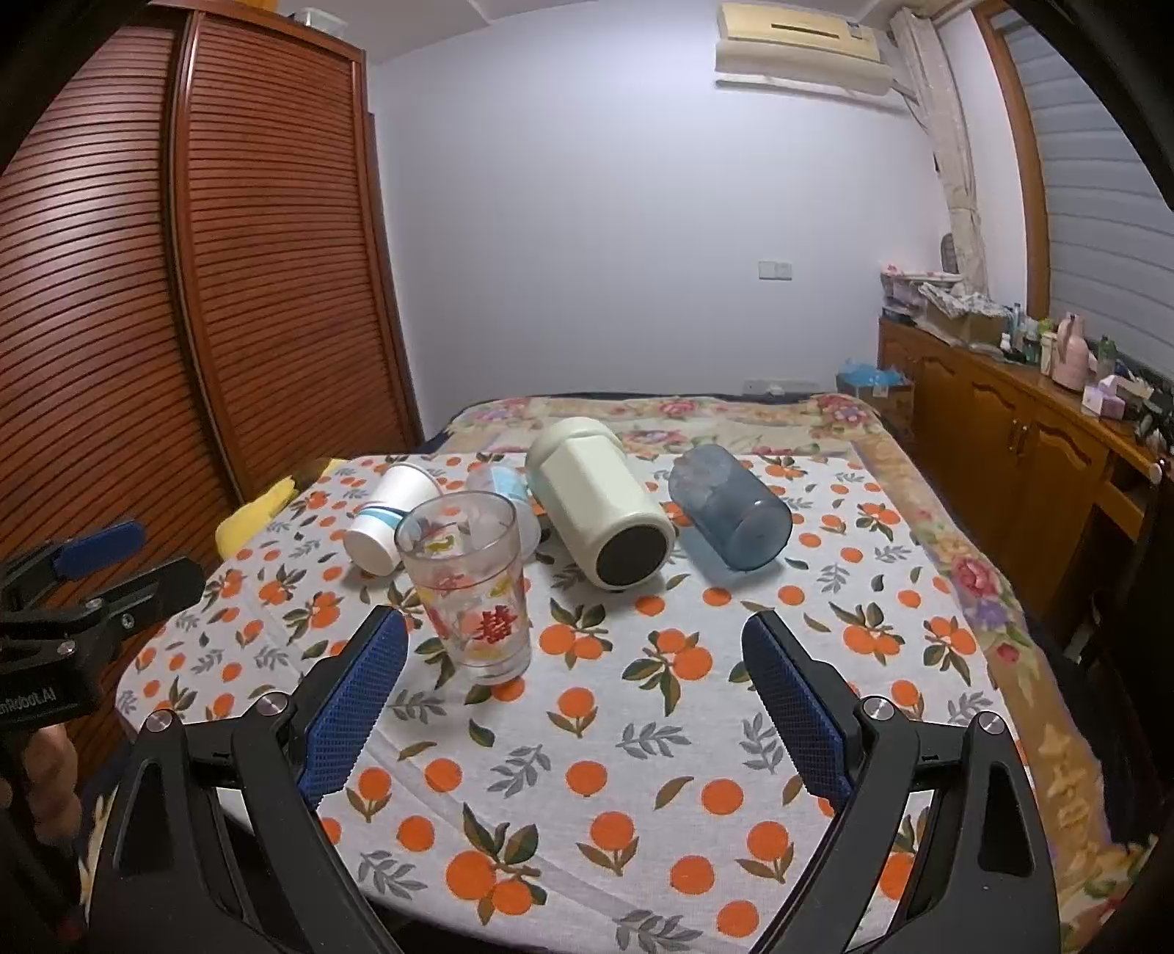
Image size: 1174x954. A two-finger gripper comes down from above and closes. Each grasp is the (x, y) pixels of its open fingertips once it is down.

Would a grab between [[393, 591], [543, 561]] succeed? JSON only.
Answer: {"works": true}

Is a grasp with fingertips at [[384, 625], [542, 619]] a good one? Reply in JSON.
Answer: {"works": false, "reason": "slips"}

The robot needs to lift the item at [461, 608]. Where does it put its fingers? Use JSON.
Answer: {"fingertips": [[391, 586], [541, 546]]}

